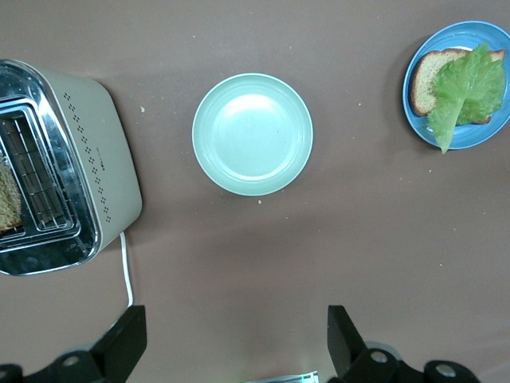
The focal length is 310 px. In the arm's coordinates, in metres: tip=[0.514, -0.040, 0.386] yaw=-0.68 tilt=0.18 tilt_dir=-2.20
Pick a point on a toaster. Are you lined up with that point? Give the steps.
Toaster: at (96, 152)
Where the gripper would land: (249, 171)
Offset right in the image ≈ -0.196 m
Offset up in the image ≈ 0.056 m
Image right, in the arm's axes = (cos(yaw), sin(yaw)) = (cos(-0.68), sin(-0.68)) = (0.778, -0.629)
Image up, in the arm's axes = (-sin(yaw), cos(yaw)) = (0.629, 0.778)
Move = offset right × image right + offset up × image up = -0.196 × (0.778, -0.629) + 0.056 × (0.629, 0.778) = (-0.117, 0.167) m
Goal = tip + move = (0.514, -0.040) + (-0.117, 0.167) = (0.397, 0.127) m
Length of the move = √((-0.117)² + 0.167²) = 0.204 m
Lined up (within 0.02 m)? 0.204 ≥ 0.02, so no
